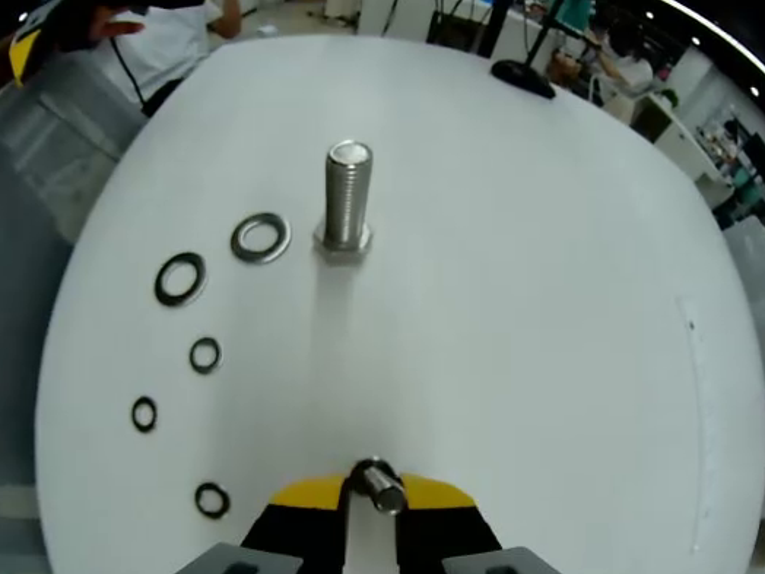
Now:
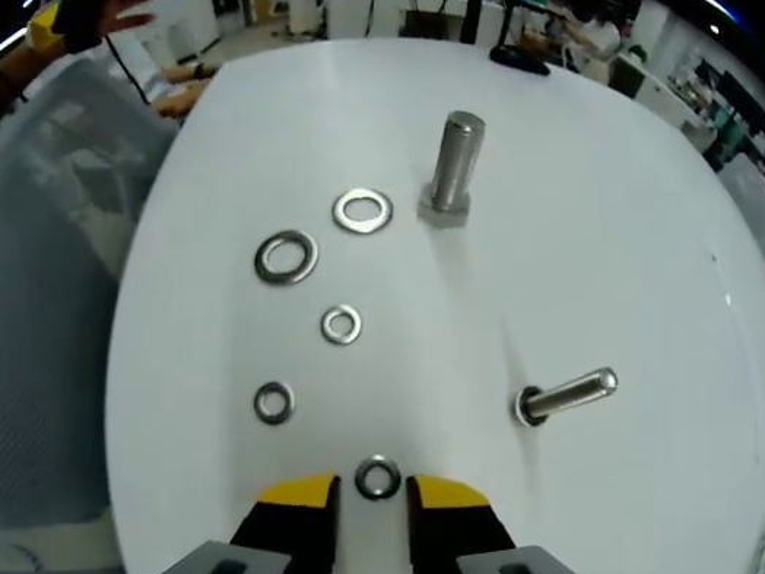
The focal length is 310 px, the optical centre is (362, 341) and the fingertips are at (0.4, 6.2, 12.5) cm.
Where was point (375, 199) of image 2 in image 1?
[278, 225]
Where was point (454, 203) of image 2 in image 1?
[349, 241]
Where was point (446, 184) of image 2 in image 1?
[337, 221]
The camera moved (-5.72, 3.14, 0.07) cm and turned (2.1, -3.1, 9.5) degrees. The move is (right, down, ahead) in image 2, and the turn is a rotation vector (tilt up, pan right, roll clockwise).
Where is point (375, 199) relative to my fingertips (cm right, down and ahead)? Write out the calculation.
In image 1: (278, 225)
Lens distortion: too large to triangulate
Depth ≈ 17.2 cm
Right of the camera ≈ 0.8 cm
Down from the camera ≈ -8.5 cm
Offset = (right, down, depth) - fingertips = (0.8, -8.5, 17.2) - (0.4, 6.2, 12.5) = (0.4, -14.7, 4.7) cm
If I closed now, would that point be between the fingertips? no
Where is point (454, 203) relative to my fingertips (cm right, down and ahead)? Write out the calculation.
In image 1: (349, 241)
Lens distortion: too large to triangulate
Depth ≈ 15.3 cm
Right of the camera ≈ 5.1 cm
Down from the camera ≈ -7.6 cm
Offset = (right, down, depth) - fingertips = (5.1, -7.6, 15.3) - (0.4, 6.2, 12.5) = (4.7, -13.8, 2.8) cm
If I closed now, would that point be between the fingertips? no
